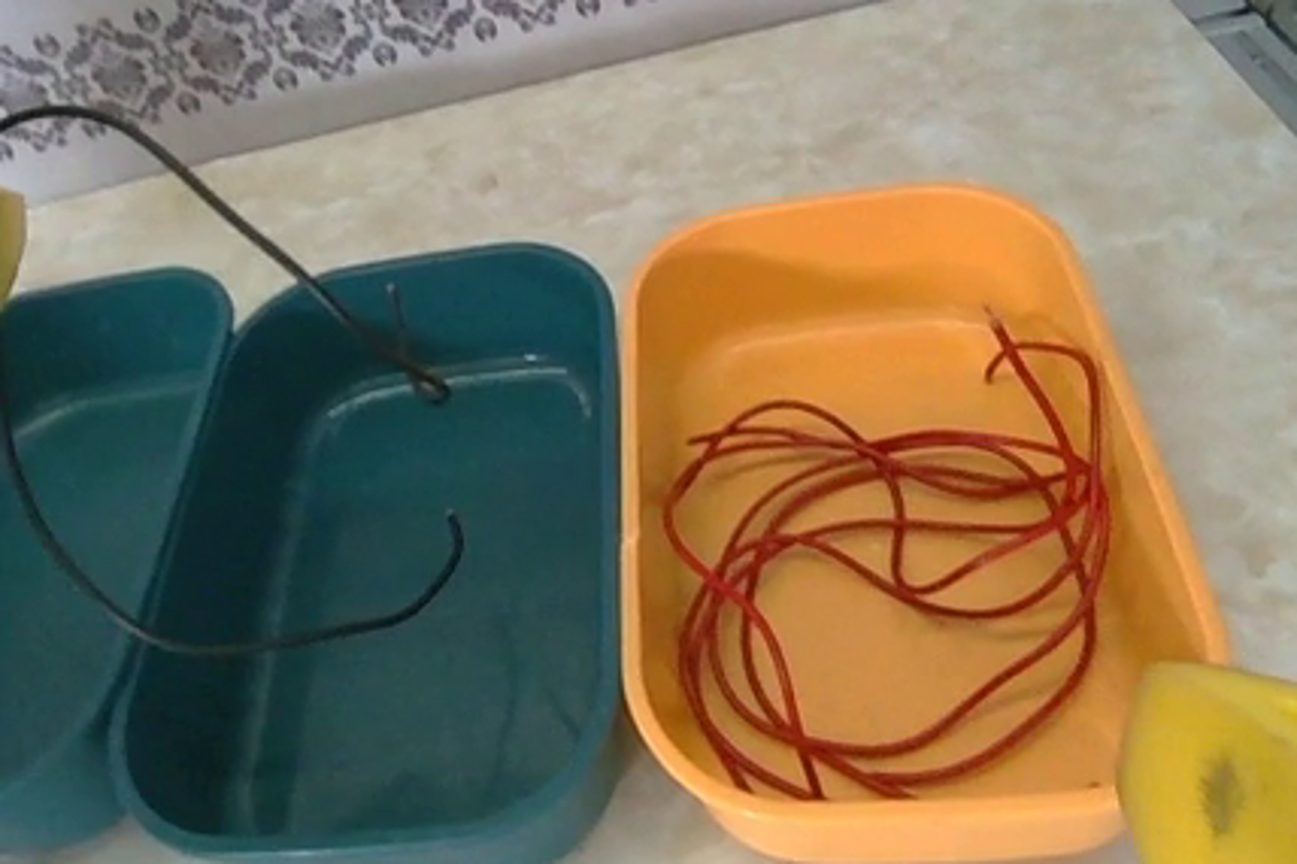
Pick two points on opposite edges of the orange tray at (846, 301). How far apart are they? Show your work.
Actual size ≈ 16.3 cm
Opposite edges: (625, 524), (1183, 524)
Size in the image = 1183 − 625 = 558 px
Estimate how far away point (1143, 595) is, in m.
0.36
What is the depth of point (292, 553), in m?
0.48
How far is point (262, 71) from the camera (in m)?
0.68
